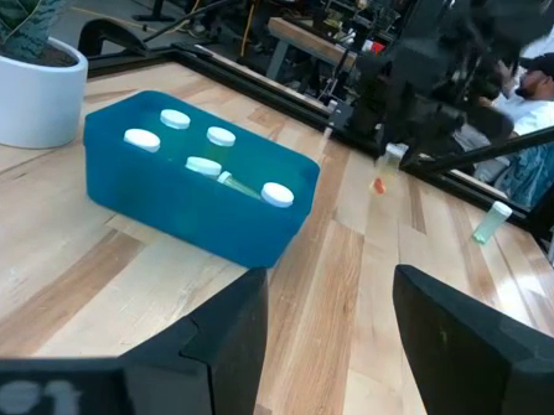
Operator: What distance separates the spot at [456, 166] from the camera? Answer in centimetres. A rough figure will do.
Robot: 70
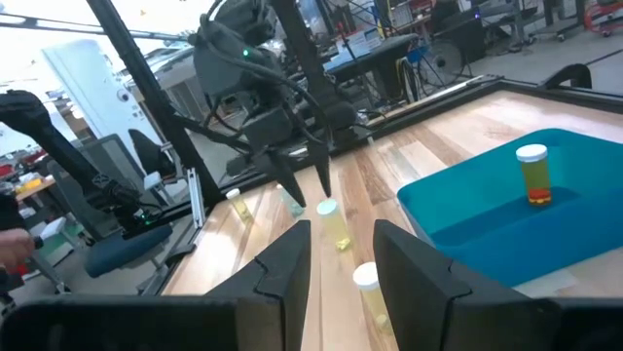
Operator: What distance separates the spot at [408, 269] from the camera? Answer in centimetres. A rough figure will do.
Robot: 8
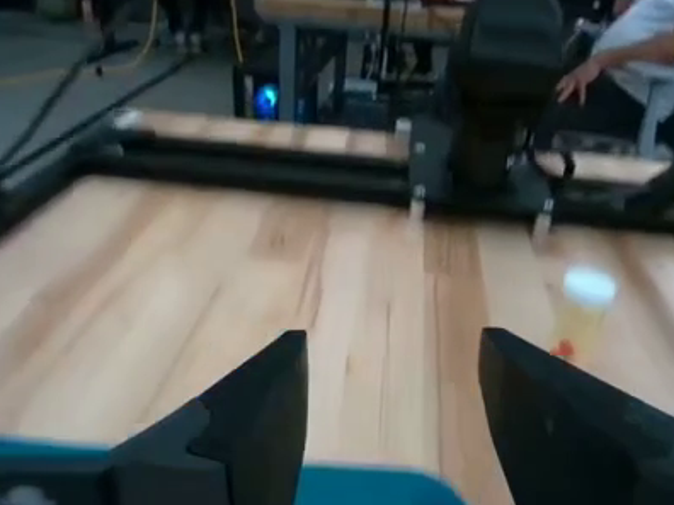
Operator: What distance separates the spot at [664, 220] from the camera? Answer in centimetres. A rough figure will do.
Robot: 46
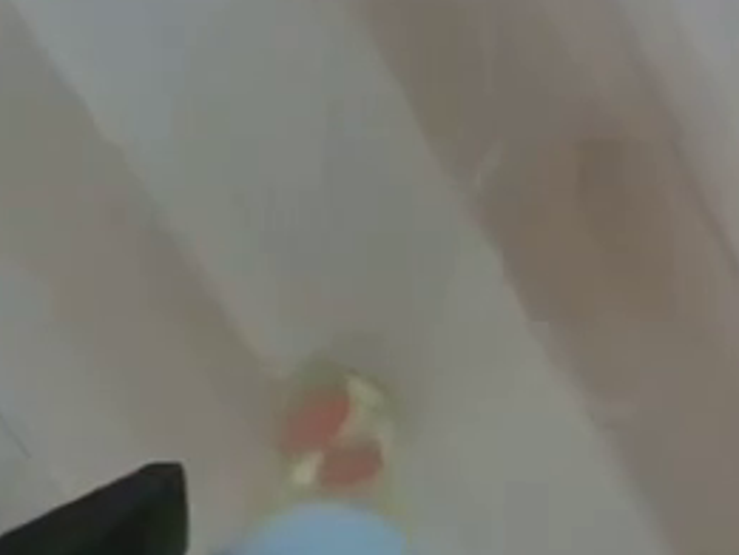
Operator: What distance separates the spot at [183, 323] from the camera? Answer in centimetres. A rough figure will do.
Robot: 16
